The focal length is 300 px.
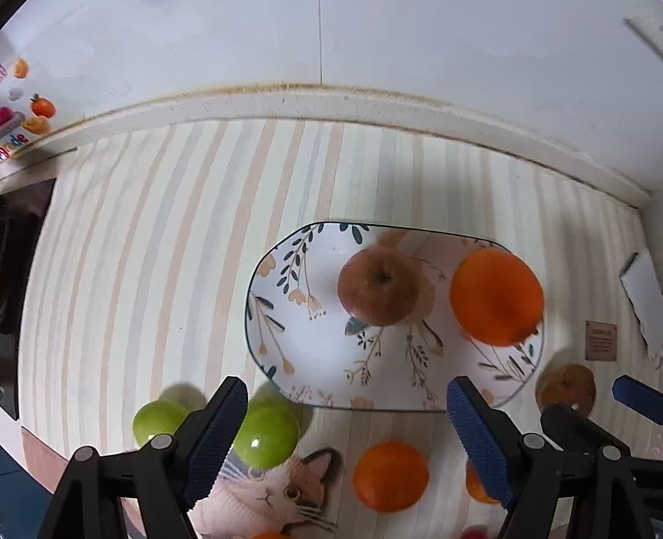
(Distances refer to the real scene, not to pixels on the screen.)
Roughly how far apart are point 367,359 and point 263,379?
0.314 ft

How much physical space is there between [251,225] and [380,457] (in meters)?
0.25

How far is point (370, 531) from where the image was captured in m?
0.21

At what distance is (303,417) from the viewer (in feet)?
0.81

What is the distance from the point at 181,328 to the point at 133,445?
150mm

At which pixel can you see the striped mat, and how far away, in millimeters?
[147,259], 291 millimeters

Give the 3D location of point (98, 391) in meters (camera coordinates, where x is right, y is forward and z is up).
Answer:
(-0.272, 0.249, -0.131)

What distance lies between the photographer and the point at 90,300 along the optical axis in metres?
0.28

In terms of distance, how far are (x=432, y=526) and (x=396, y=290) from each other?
0.25 meters

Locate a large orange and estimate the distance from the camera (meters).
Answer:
(497,298), 0.201 meters

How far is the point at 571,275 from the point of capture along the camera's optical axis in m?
0.28

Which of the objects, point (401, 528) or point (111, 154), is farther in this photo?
point (111, 154)

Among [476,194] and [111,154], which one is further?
[111,154]

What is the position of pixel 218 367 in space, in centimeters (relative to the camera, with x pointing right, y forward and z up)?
(-10.8, 26.0, -9.1)

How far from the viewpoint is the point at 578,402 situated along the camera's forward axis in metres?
0.19

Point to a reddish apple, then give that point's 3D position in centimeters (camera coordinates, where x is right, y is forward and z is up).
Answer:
[379, 287], at (3.4, 20.9, -1.2)

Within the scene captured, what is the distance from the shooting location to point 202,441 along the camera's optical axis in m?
0.07

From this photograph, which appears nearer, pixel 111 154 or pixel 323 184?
pixel 323 184

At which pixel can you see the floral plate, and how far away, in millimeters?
(294,352), 253 millimeters

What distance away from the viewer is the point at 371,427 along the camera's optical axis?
0.24 meters

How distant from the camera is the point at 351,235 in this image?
10.63 inches
